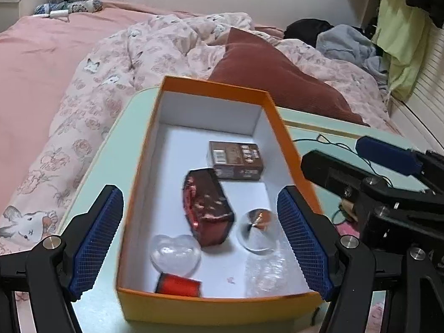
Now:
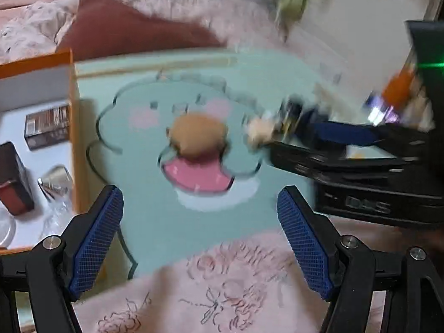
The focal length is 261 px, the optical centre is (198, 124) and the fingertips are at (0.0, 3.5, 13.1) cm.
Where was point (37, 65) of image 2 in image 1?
[227, 94]
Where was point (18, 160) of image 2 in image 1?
[221, 191]
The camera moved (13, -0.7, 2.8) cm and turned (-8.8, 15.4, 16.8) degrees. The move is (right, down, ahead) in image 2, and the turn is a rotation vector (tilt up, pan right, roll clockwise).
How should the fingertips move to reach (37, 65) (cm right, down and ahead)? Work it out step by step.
Same point in image 1: (227, 94)
Lens distortion: too large to triangulate
Depth ≈ 26.4 cm
Right of the camera ≈ -19.3 cm
Down from the camera ≈ -7.1 cm
Offset = (right, down, depth) - fingertips = (-19.3, -7.1, 26.4) - (0.0, 3.5, 13.1) = (-19.3, -10.6, 13.3) cm
Would the fingertips close on that exact spot? no
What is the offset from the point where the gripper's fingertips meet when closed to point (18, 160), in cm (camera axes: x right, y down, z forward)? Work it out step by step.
Same point in image 1: (221, 191)
Lens distortion: too large to triangulate
Depth ≈ 18.5 cm
Right of the camera ≈ -15.6 cm
Down from the camera ≈ 3.1 cm
Offset = (right, down, depth) - fingertips = (-15.6, 3.1, 18.5) - (0.0, 3.5, 13.1) = (-15.6, -0.4, 5.4) cm
Would the fingertips close on that exact spot? no
